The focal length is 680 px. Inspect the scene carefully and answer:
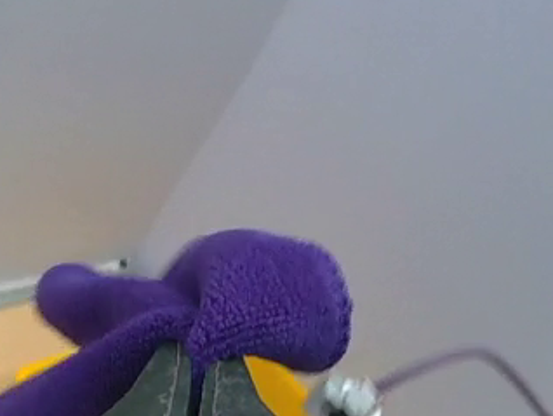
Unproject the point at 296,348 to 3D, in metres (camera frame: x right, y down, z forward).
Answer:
(0.004, 0.029, 0.141)

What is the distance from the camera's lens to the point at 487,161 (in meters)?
0.79

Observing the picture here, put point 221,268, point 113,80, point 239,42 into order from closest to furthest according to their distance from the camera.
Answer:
1. point 221,268
2. point 113,80
3. point 239,42

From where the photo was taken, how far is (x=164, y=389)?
0.11 meters

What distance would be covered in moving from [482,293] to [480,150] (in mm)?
163

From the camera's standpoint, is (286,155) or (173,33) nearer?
(173,33)

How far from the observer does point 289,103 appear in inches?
35.81

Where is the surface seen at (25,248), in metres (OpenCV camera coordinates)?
(-0.322, 0.051, 0.850)

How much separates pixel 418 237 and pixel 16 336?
490mm

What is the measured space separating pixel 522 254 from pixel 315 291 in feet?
2.24

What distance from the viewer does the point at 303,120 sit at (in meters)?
0.90

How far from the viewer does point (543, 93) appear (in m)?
0.75

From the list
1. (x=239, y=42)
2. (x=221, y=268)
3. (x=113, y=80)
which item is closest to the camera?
(x=221, y=268)

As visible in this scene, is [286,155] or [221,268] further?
[286,155]

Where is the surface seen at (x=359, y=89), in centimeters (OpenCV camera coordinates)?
(9.9, -14.2, 85.9)

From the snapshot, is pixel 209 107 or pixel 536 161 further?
pixel 209 107

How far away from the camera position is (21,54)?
62.8 centimetres

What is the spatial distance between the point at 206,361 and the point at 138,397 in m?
0.02

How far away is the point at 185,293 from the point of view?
0.15m

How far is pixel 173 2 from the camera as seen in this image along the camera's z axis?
28.59 inches

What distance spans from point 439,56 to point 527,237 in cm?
22.7

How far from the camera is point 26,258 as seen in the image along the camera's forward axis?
869mm

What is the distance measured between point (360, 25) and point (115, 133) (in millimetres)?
321
